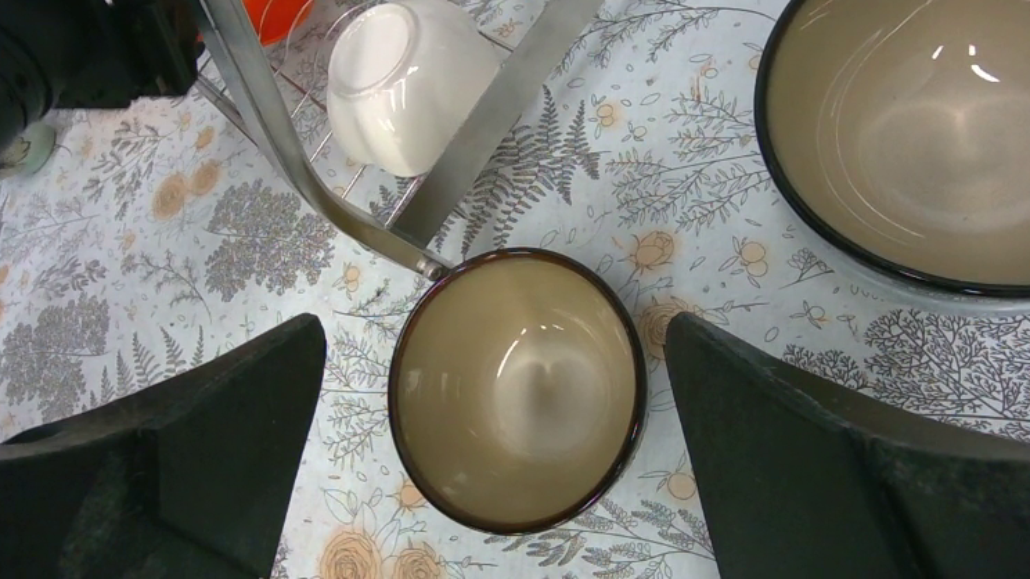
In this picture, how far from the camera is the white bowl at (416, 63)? ~279 mm.
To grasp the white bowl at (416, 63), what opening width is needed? ~76 mm.
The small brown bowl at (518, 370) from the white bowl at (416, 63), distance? ~154 mm.
